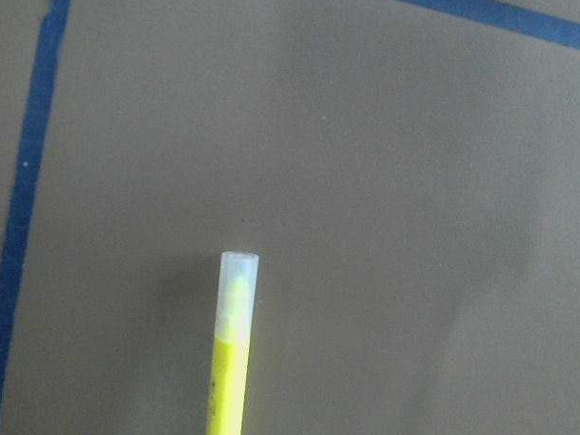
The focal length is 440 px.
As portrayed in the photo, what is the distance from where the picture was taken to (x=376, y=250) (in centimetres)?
19.5

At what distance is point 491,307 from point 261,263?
106 millimetres

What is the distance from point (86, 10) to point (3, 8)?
33 millimetres

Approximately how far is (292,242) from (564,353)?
137 mm

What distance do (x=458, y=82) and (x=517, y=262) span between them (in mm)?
85

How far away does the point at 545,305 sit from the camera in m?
0.202

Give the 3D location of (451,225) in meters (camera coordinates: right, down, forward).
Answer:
(0.071, 0.004, 0.195)

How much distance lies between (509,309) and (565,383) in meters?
0.046

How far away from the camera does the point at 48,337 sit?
193 millimetres

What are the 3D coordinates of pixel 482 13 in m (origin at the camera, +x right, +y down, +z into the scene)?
(0.081, -0.086, 0.185)

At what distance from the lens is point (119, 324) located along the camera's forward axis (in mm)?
194

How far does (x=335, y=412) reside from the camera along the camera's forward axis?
0.203 m

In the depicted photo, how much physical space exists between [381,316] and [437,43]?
12.0 centimetres

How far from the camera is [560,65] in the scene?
189mm

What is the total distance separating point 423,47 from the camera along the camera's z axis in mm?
185

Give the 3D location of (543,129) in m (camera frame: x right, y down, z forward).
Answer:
(0.110, -0.039, 0.192)

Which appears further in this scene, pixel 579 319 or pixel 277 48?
pixel 579 319

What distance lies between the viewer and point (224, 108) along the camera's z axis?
0.606 ft

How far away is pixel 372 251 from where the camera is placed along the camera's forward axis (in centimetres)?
19.5
